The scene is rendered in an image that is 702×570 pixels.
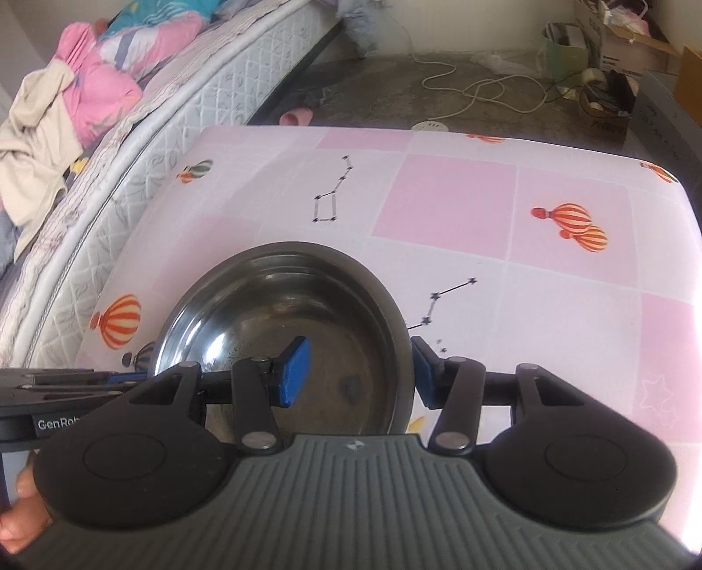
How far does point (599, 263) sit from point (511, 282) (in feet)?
0.23

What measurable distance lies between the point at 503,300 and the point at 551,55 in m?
1.21

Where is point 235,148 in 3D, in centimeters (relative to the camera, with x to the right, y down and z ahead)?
(-14.5, -14.3, 36.2)

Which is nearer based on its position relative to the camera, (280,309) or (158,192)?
(280,309)

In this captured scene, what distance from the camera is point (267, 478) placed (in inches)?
1.78

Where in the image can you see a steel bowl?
(285, 333)

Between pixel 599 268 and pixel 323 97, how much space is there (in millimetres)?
1367

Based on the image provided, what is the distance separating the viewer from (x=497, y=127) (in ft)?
3.04

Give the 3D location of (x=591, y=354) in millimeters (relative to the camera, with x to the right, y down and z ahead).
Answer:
(141, 53, 153)

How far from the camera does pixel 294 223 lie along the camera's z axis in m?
0.27

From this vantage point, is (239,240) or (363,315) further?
(239,240)

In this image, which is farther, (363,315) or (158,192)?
(158,192)

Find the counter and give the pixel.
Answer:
[483,211]

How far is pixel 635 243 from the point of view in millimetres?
174

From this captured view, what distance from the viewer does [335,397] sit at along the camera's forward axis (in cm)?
15.2

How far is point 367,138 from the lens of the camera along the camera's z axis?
1.024 ft

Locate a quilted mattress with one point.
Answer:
[184, 127]

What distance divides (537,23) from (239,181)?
144.2 cm

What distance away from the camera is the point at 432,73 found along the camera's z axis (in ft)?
3.89

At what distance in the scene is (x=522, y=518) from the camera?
3.4 centimetres
